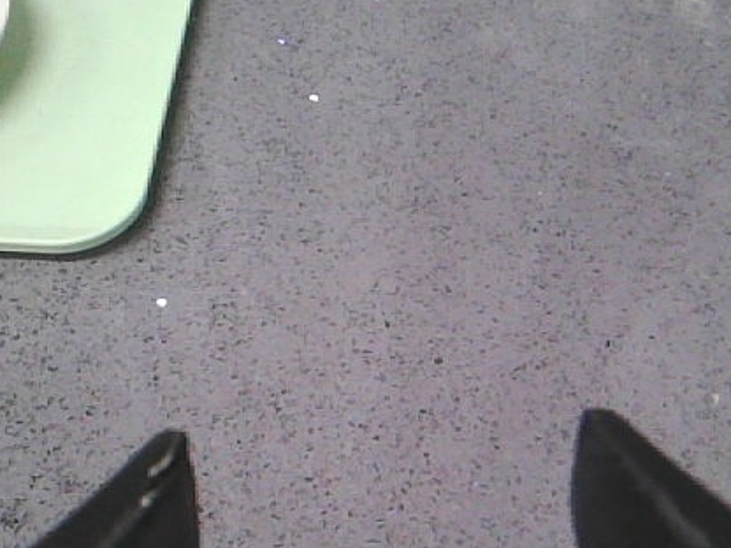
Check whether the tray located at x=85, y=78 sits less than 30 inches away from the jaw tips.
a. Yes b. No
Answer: a
